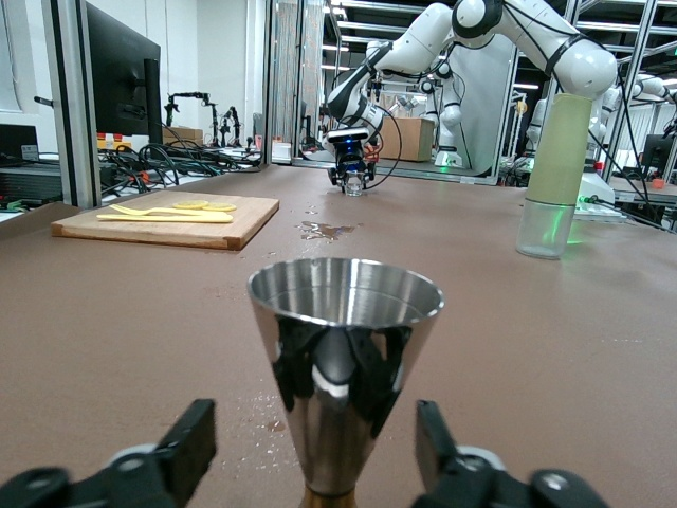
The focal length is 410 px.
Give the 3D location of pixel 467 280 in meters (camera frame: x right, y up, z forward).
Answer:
(0.147, -0.026, 0.483)

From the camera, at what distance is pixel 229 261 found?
0.478 metres

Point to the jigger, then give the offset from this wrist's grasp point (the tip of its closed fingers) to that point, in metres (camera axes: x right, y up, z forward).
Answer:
[340,349], offset (0.010, 0.044, -0.081)

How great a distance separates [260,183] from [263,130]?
63.6cm

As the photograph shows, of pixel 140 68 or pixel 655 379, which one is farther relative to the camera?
pixel 140 68

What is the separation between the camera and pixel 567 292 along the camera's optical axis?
47.4 centimetres

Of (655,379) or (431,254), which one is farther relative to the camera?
(431,254)

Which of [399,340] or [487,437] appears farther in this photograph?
[487,437]

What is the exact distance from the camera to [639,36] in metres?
2.014

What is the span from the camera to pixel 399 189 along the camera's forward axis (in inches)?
51.62

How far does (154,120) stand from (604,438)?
1403 millimetres

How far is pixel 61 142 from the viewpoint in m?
0.603

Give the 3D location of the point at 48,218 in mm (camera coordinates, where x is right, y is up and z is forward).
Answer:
(-411, 56, 568)

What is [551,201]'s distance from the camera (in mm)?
592

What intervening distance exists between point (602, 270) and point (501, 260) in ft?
0.466

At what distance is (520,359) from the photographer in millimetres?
312

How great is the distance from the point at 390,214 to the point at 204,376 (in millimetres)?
658

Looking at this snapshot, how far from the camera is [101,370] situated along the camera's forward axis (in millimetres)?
253
